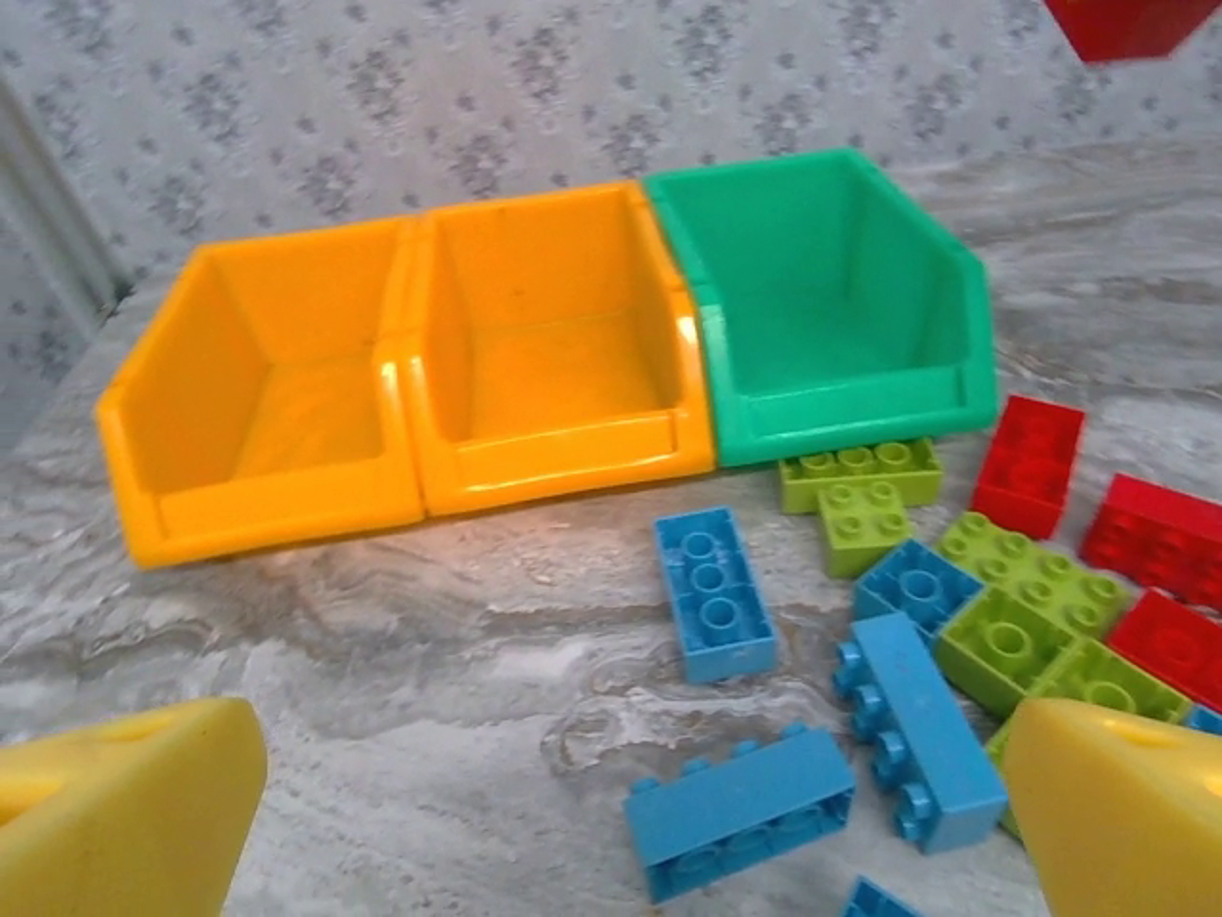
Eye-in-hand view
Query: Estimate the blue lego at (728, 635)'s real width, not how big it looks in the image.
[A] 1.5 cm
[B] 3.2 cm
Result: B
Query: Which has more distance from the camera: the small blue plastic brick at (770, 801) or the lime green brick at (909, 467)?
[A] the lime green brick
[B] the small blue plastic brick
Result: A
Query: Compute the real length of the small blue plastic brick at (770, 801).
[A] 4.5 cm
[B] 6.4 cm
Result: B
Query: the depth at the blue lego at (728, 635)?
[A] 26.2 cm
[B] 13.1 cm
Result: A
